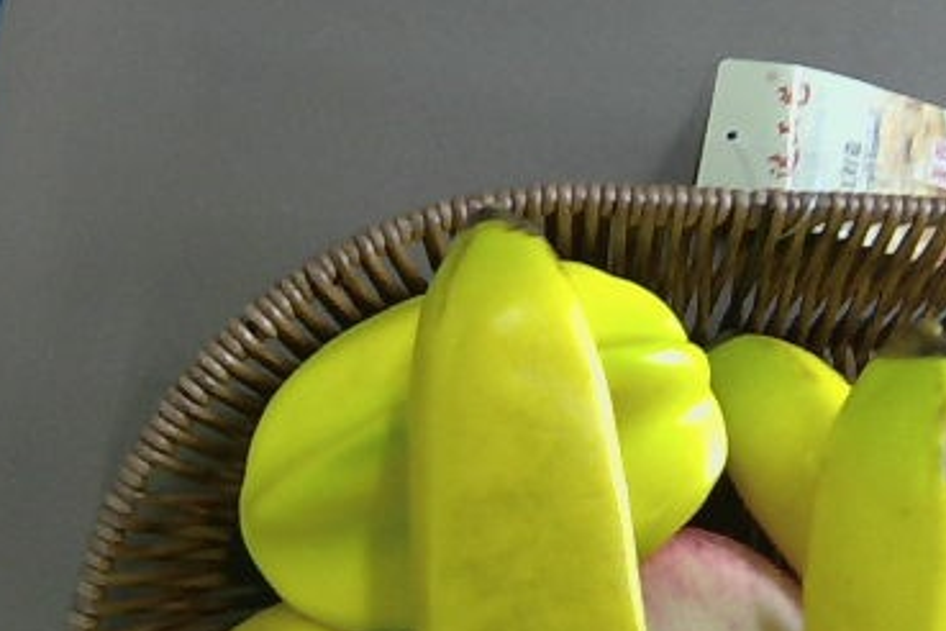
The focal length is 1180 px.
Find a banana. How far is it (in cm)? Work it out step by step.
Position in the image: (529, 624)
Opposite edges: (412, 520), (629, 513)
Size in pixels = √((629 - 412)² + (520 - 513)²) = 217 px
Real size ≈ 3.6 cm
Depth = focal length · real size / size in pixels = 1180 · 3.6 / 217 = 19.6 cm
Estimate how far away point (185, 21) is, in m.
0.311
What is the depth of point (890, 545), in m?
0.195
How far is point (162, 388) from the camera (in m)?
0.304
